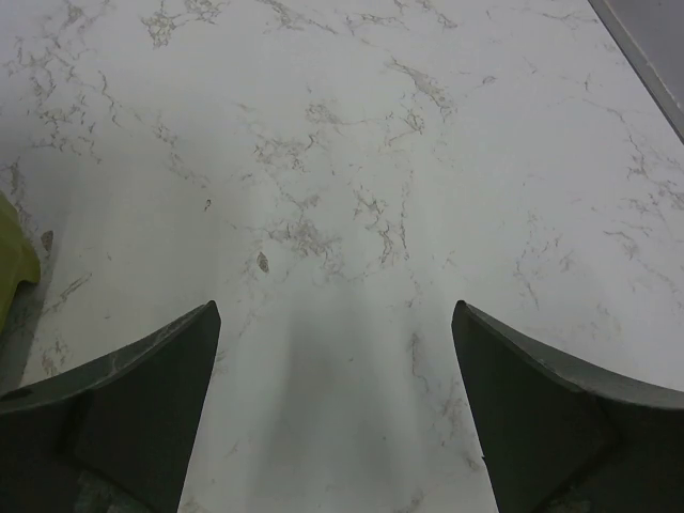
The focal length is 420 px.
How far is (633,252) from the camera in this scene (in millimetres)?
233

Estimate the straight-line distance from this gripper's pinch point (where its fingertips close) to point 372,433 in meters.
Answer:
0.072

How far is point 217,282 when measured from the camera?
0.226m

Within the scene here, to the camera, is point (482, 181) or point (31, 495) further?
point (482, 181)

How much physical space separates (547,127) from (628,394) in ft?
0.839

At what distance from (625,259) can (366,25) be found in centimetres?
26.3

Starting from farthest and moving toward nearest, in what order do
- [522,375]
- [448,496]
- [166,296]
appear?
[166,296] → [448,496] → [522,375]

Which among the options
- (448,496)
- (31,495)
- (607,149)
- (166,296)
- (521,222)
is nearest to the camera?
(31,495)

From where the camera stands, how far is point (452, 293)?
0.728 feet

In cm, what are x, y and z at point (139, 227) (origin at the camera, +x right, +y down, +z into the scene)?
(-11.8, -1.8, 24.4)

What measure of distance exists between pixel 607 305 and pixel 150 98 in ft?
1.056

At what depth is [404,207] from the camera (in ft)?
0.819

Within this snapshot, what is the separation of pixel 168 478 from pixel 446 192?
208 mm

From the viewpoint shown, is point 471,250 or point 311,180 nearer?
point 471,250

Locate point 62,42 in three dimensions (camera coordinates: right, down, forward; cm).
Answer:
(-22.5, -17.5, 33.5)

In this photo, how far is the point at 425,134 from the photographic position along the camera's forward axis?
11.04 inches

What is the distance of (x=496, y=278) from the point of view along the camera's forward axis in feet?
0.742

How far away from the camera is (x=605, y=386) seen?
0.255 feet

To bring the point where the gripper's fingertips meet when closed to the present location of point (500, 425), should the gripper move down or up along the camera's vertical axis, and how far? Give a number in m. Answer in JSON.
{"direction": "down", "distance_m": 0.023}

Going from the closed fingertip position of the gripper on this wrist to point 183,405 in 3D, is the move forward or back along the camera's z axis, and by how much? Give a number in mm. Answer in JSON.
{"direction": "back", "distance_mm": 32}

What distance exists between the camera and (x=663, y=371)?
20.0cm

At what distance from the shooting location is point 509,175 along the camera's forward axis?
0.262 metres

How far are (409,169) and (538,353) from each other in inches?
7.27

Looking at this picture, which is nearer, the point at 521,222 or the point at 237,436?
the point at 237,436

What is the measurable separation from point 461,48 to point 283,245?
0.728ft

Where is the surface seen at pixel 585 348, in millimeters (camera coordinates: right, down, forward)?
(122, 45, 206)

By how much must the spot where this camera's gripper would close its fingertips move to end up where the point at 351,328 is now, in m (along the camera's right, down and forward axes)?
(0.007, 0.015, 0.063)
